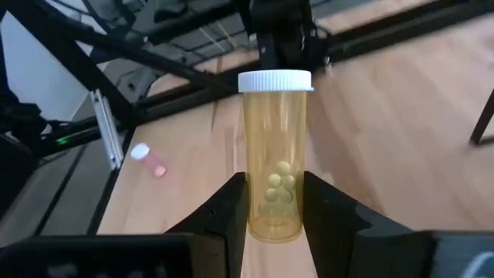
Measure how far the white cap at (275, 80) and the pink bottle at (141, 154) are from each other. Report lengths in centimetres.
33.9 cm
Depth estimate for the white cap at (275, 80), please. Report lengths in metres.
The white cap at (275, 80) sits about 0.088 m away.
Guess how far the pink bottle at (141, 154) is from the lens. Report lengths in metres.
Depth: 0.376 m.
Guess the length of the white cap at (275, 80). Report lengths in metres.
That's around 0.027 m.
